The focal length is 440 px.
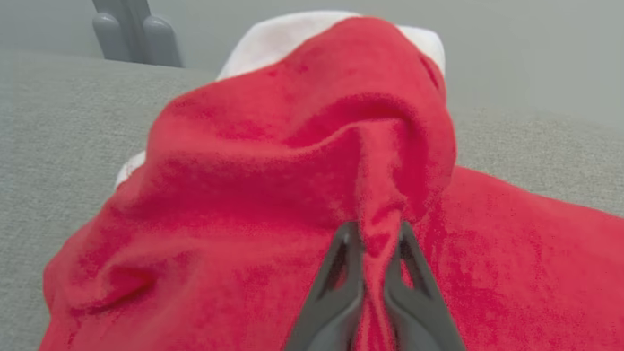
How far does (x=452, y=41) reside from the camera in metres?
0.58

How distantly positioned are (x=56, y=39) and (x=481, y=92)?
621 millimetres

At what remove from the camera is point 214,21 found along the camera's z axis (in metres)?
0.62

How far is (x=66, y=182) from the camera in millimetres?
255

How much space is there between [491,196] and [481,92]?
1.519ft

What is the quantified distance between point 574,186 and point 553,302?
12.4 cm

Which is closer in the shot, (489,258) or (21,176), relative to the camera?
(489,258)

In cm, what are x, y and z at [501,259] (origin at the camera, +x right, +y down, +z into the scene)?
(8.7, 3.9, 19.5)

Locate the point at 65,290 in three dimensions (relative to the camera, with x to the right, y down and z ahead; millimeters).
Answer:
(-90, 42, 169)

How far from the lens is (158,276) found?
0.15 m

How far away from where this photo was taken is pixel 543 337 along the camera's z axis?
175 mm

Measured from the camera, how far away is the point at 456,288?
18.4 cm

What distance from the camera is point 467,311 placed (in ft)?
0.58

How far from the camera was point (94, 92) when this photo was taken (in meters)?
0.32

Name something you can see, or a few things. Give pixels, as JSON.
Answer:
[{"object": "red garment", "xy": [214, 343]}]

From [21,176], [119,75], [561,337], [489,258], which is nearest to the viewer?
[561,337]

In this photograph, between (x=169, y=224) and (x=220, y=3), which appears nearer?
(x=169, y=224)
